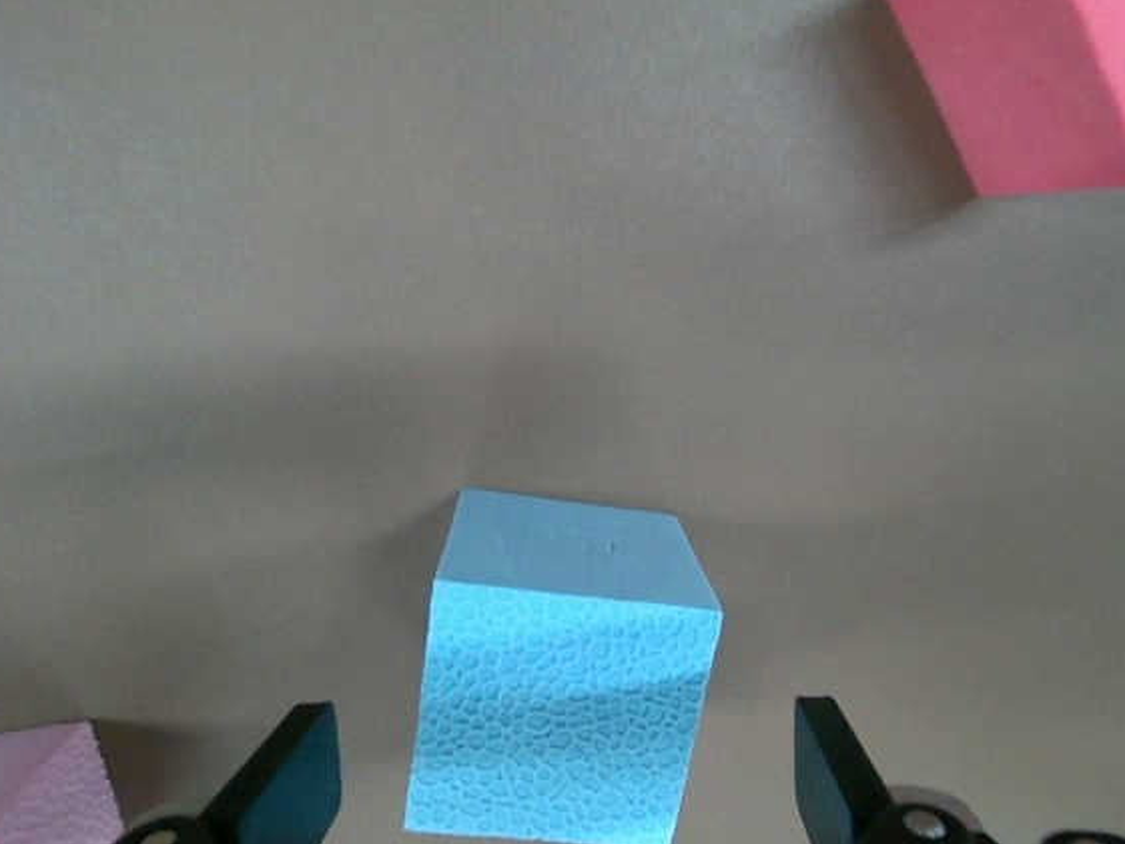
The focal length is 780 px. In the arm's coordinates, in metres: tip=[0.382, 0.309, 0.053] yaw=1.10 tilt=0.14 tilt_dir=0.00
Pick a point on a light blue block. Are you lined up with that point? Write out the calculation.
Light blue block: at (564, 696)
Going straight down, the gripper lands at: (567, 712)
Gap right in the image: about 0.000 m
Gap up in the image: about 0.005 m
Image right, in the arm's axes = (cos(yaw), sin(yaw)) = (cos(1.10), sin(1.10)) = (0.454, 0.891)
Image up, in the arm's axes = (-sin(yaw), cos(yaw)) = (-0.891, 0.454)
Move = gap right * image right + gap up * image up = 0.000 * (0.454, 0.891) + 0.005 * (-0.891, 0.454) = (-0.004, 0.002) m
Goal = tip + move = (0.382, 0.309) + (-0.004, 0.002) = (0.378, 0.311) m
Distance to move = sqrt((-0.004)^2 + 0.002^2) = 0.004 m
Lined up (within 0.02 m)? 0.004 < 0.02, so yes
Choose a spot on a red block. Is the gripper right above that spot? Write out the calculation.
Red block: at (1075, 59)
Going straight down, the gripper lands at: (567, 712)
Gap right in the image: about 0.099 m
Gap up in the image: about 0.129 m
Image right, in the arm's axes = (cos(yaw), sin(yaw)) = (cos(1.10), sin(1.10)) = (0.454, 0.891)
Image up, in the arm's axes = (-sin(yaw), cos(yaw)) = (-0.891, 0.454)
Move = gap right * image right + gap up * image up = 0.099 * (0.454, 0.891) + 0.129 * (-0.891, 0.454) = (-0.070, 0.147) m
Goal = tip + move = (0.382, 0.309) + (-0.070, 0.147) = (0.312, 0.456) m
Distance to move = sqrt((-0.070)^2 + 0.147^2) = 0.163 m
Lined up (within 0.02 m)? 0.163 >= 0.02, so no
